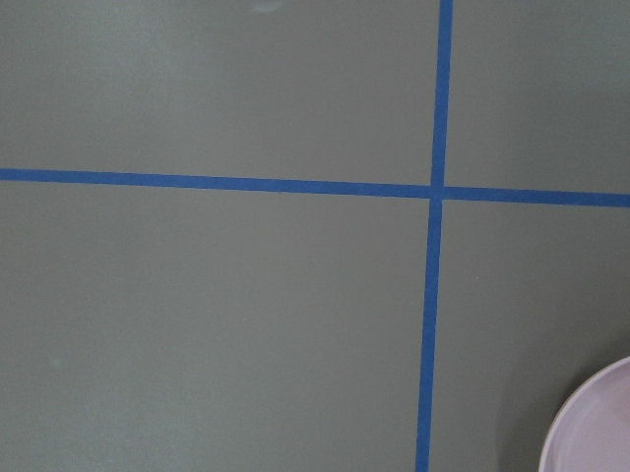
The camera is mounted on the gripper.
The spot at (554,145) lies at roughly thirty-four centimetres from the camera.
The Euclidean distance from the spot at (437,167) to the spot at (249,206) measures fifteen centimetres.
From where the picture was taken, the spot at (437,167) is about thirty-five centimetres away.
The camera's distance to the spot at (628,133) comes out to thirty-four centimetres.
